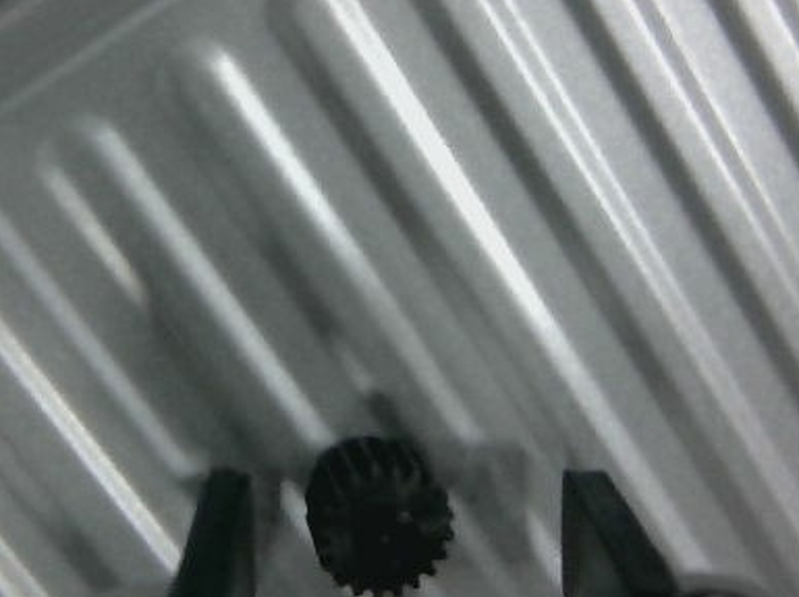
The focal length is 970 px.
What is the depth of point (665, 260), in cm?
15.6
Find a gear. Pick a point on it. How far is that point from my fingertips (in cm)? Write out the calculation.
Where the fingertips would meet: at (405, 525), depth: about 16.0 cm
Gear: at (378, 510), depth: about 14.2 cm
Forward = object depth - fingertip depth = 14.2 - 16.0 = -1.8 cm
Right of the fingertips: about -0.5 cm
Down from the fingertips: about -0.9 cm
Straight-line distance = sqrt(forward^2 + right^2 + down^2) = sqrt((-1.8)^2 + (-0.5)^2 + (-0.9)^2) = 2.1 cm
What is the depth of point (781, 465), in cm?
16.4
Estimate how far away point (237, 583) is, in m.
0.128
